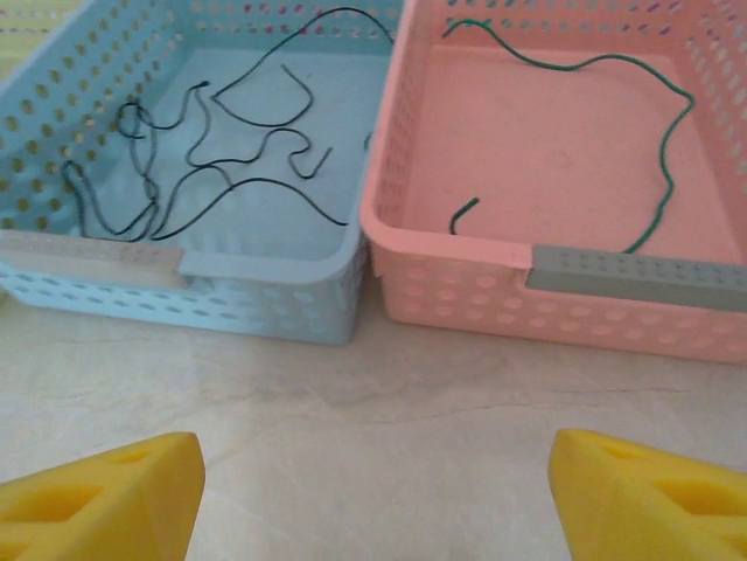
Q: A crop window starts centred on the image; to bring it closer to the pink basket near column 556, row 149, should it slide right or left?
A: Right.
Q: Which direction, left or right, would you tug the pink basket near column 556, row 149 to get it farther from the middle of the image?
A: Right.
